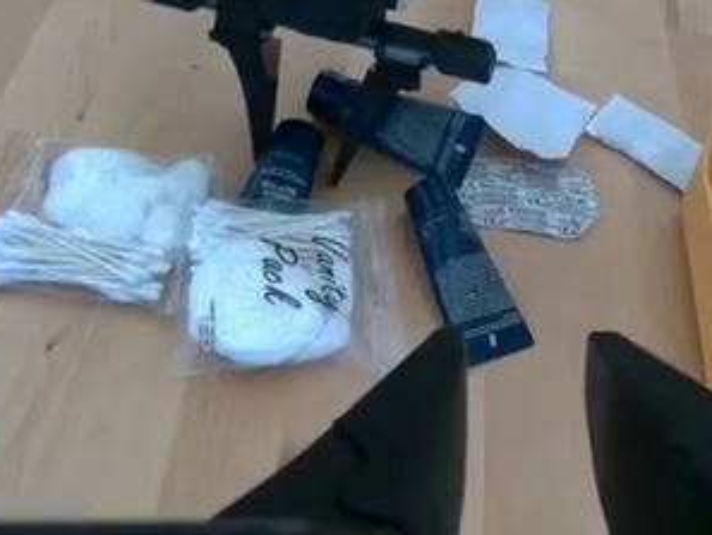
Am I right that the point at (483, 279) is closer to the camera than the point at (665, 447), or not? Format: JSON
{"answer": false}
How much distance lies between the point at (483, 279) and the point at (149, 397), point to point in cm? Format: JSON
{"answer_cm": 17.0}
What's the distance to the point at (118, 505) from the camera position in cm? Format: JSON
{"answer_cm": 34.3}
